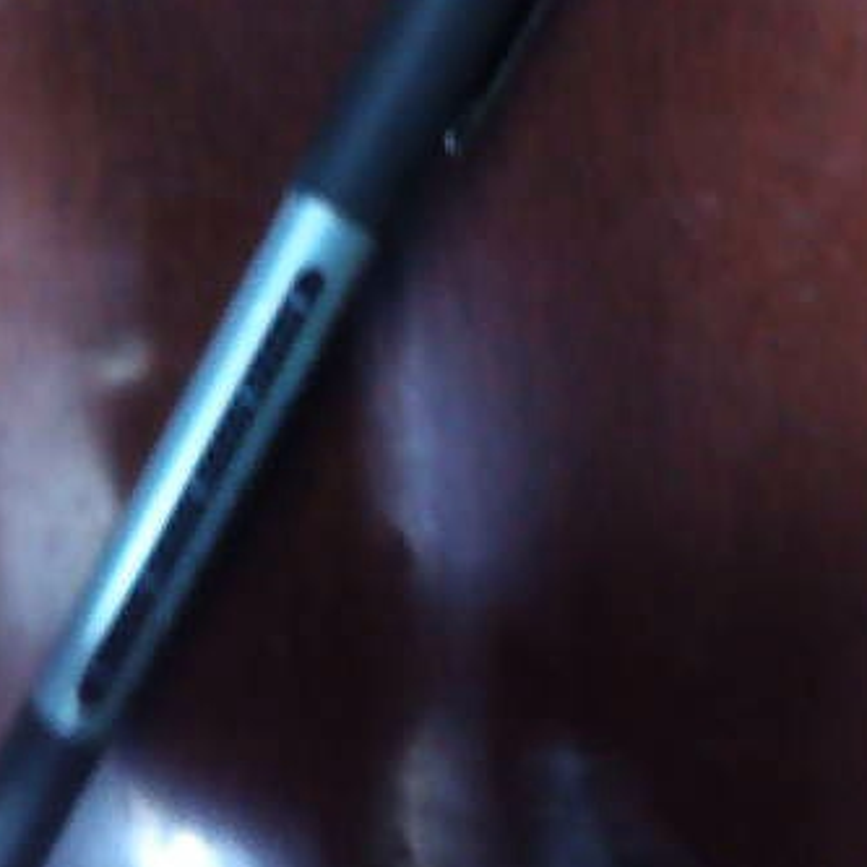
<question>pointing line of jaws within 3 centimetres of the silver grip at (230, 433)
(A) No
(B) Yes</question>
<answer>B</answer>
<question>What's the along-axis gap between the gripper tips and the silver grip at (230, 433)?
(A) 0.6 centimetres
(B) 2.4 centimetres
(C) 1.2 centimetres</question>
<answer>B</answer>
